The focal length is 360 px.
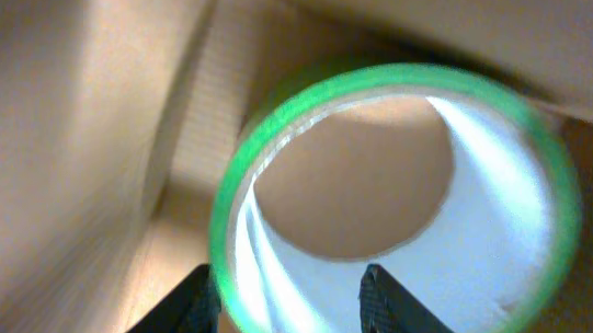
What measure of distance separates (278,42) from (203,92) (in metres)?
0.032

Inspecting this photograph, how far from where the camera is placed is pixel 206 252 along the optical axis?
5.74 inches

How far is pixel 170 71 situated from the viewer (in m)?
0.120

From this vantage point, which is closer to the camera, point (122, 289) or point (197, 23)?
point (197, 23)

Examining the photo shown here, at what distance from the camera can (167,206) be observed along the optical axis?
139mm

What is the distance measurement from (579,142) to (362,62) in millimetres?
89

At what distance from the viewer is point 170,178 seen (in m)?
0.135

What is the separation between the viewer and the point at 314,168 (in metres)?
0.135

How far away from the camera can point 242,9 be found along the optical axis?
0.376 ft

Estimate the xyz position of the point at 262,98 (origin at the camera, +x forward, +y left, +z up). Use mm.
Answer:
(125, 12, 24)

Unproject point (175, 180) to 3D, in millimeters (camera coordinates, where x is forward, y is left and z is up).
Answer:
(135, 46, -5)

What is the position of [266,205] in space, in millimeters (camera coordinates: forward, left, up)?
(140, 12, -15)

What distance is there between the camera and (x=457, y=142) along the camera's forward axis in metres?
0.132

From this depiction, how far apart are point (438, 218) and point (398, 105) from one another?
50 millimetres

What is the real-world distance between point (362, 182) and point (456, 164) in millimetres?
36

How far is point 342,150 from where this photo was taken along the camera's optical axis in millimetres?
133

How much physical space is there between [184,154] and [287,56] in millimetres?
52

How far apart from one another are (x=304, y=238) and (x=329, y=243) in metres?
0.011

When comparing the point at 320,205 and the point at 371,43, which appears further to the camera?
the point at 320,205

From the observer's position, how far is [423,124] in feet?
0.427

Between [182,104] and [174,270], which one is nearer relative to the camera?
[182,104]
